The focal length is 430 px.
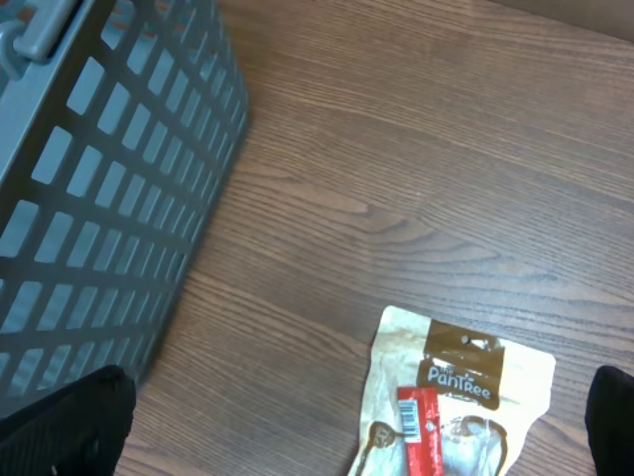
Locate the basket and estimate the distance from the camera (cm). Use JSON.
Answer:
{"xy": [75, 173], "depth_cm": 22.4}

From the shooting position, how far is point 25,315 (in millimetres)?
224

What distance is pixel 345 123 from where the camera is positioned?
43.6cm

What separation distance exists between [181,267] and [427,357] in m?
0.231

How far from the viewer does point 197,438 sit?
15.82 inches

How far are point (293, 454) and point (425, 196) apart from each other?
26.7 cm

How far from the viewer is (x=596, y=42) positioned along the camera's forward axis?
1.347 feet

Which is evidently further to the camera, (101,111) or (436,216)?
(436,216)

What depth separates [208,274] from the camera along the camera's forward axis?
1.408 feet

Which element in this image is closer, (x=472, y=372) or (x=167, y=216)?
(x=167, y=216)

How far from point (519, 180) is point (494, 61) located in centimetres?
12.9

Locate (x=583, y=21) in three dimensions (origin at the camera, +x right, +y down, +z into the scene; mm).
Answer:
(271, -220, 412)

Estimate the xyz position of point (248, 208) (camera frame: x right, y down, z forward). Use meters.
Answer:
(-0.067, -0.030, 0.435)

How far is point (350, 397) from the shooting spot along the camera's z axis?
0.386 meters

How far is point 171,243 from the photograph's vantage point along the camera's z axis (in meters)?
0.356

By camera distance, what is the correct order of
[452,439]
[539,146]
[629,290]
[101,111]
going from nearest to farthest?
[101,111], [452,439], [629,290], [539,146]

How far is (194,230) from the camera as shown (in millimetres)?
395

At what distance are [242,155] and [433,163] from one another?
0.635 ft
